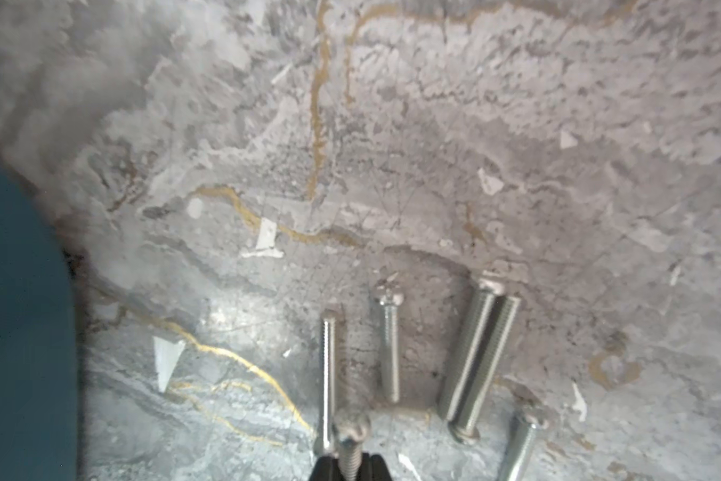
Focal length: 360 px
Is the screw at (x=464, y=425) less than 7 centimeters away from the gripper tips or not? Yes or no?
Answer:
Yes.
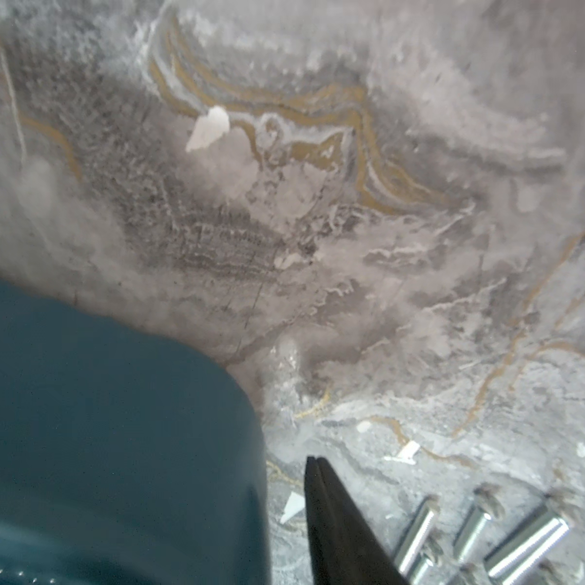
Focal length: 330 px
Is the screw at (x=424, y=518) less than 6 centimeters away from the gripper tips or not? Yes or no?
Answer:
No.
